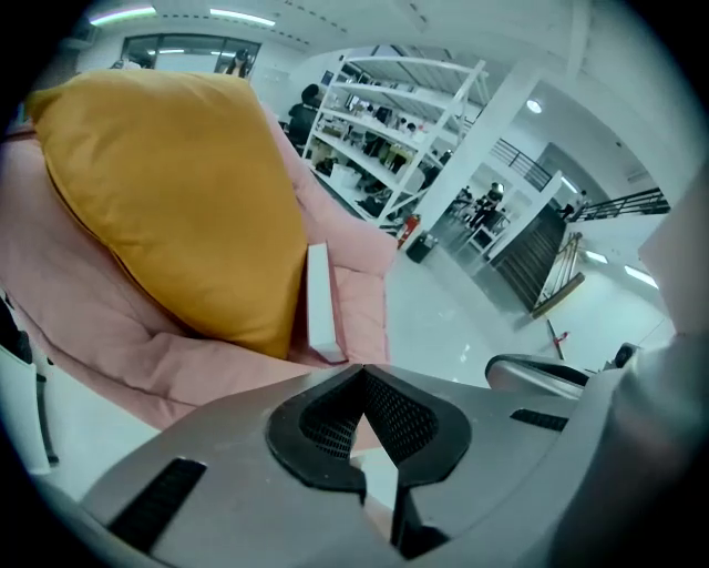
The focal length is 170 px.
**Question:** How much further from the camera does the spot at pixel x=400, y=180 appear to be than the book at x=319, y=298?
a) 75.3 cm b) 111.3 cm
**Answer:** b

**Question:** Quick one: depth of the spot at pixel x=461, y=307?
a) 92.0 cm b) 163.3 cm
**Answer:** b

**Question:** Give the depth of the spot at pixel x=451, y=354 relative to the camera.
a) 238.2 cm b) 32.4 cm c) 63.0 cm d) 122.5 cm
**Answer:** d

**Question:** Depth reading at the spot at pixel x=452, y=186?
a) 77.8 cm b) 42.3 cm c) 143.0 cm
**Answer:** c

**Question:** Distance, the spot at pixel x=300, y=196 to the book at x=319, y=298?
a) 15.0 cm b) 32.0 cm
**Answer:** b

